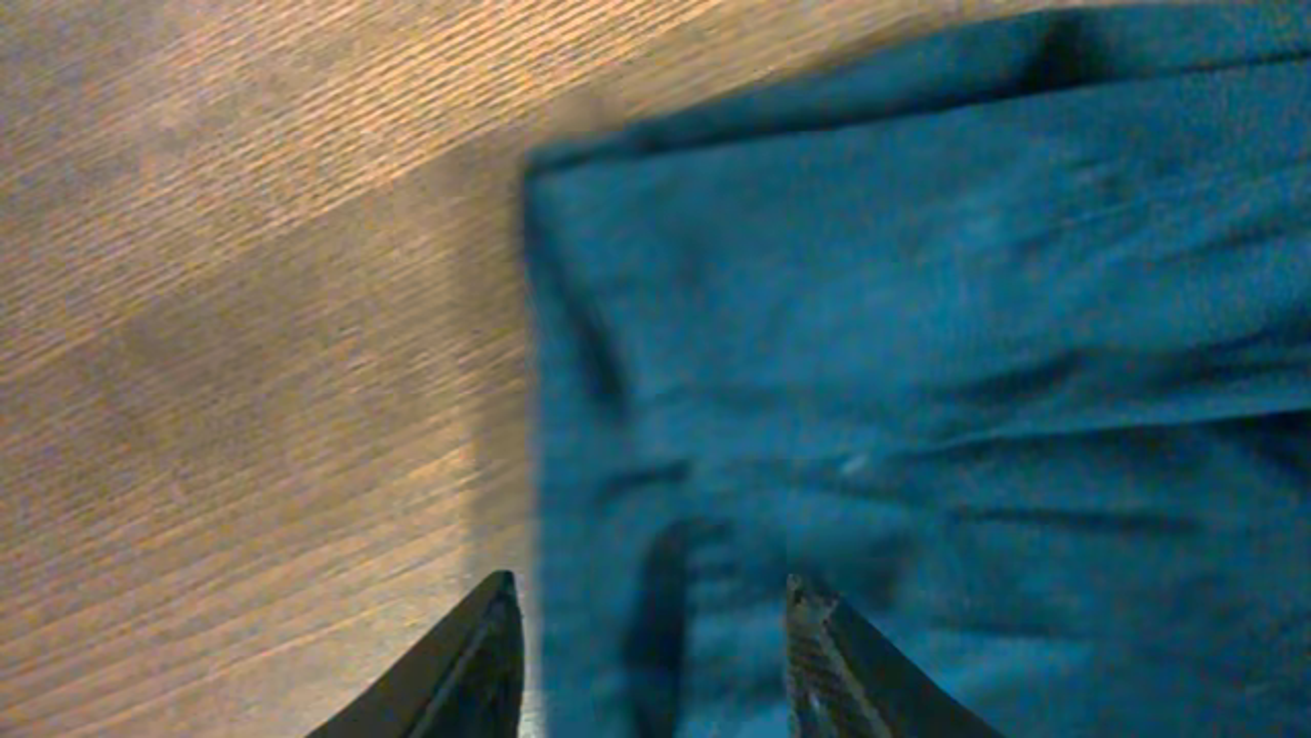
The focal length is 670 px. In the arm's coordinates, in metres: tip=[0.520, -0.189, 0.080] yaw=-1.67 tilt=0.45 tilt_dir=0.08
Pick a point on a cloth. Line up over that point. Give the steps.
Cloth: at (922, 275)
Spot straight below the gripper: (680, 491)
Offset right in the picture ≈ 0.062 m
Offset up in the picture ≈ 0.057 m
Picture right, in the arm's axes = (cos(yaw), sin(yaw)) = (cos(-1.67), sin(-1.67)) = (-0.099, -0.995)
Picture up, in the arm's axes = (-sin(yaw), cos(yaw)) = (0.995, -0.099)
Move = offset right * picture right + offset up * picture up = 0.062 * (-0.099, -0.995) + 0.057 * (0.995, -0.099) = (0.051, -0.067) m
Target = tip + move = (0.520, -0.189) + (0.051, -0.067) = (0.571, -0.256) m
Length of the move = sqrt(0.051^2 + (-0.067)^2) = 0.084 m
Lined up before the move (within 0.02 m)? 0.084 >= 0.02, so no
